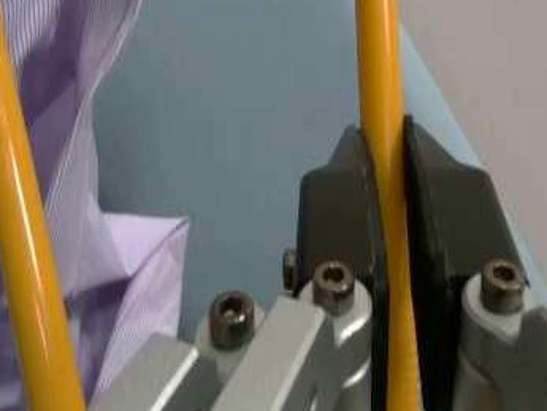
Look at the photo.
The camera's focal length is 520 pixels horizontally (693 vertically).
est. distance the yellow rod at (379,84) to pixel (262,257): 516 millimeters.
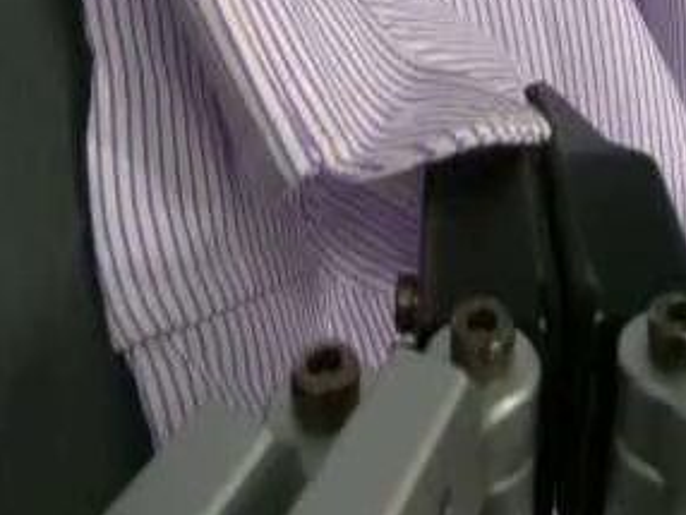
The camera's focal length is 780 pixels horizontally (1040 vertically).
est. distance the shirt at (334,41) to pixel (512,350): 47 millimeters.
